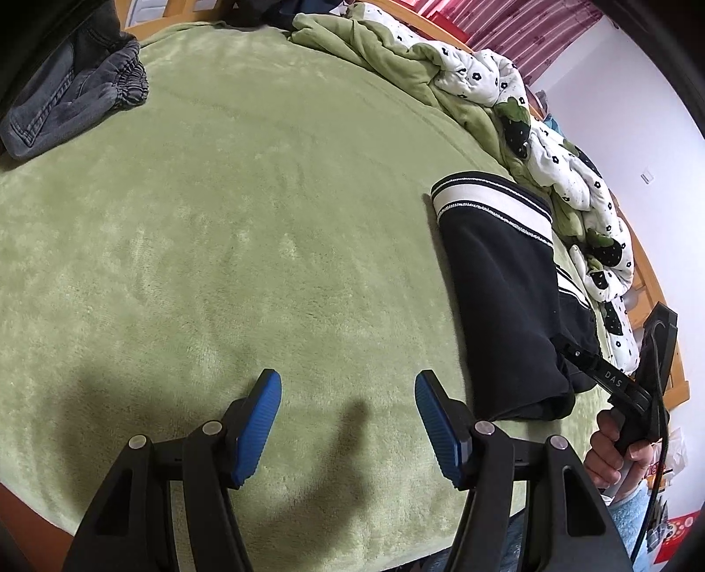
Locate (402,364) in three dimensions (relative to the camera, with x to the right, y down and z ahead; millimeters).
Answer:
(37, 39, 174)

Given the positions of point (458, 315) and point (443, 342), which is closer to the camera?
point (443, 342)

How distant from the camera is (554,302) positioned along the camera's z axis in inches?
10.09

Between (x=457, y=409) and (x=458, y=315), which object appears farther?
(x=458, y=315)

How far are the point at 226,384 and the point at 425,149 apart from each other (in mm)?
433

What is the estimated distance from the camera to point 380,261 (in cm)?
20.6

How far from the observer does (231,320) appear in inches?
5.26

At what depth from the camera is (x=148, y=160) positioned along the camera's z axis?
144 millimetres

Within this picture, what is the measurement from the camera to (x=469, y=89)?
505 millimetres

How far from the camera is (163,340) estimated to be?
11.1 cm

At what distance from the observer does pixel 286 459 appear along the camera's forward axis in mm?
117

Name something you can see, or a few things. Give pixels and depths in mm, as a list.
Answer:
- pants (498, 286): 213 mm

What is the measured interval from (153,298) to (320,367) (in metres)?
0.100

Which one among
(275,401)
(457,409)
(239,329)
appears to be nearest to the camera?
(457,409)

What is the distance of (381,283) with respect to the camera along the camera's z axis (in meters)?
0.196

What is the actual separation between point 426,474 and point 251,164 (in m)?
0.263

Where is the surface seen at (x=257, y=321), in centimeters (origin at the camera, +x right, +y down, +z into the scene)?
(-4.9, 0.9, 14.1)

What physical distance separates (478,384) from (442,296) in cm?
8.2
